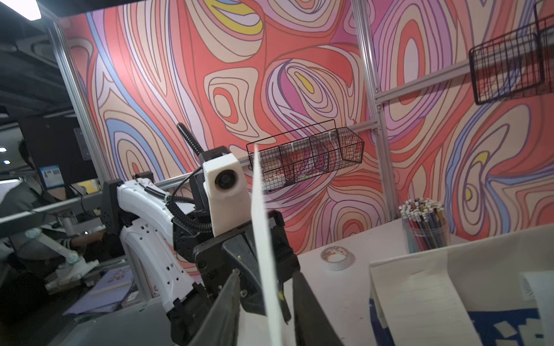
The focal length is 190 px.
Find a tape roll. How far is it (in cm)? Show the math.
Location: (335, 256)
Endpoints: (331, 246), (344, 269)
Span in pixels = sqrt((344 - 331)**2 + (269 - 246)**2) = 26 px
Real span ~ 8.5 cm
Distance = focal length * real span / span in pixels = 190 * 8.5 / 26 = 62.1 cm
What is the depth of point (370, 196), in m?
0.825
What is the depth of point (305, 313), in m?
0.068
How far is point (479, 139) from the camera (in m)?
0.502
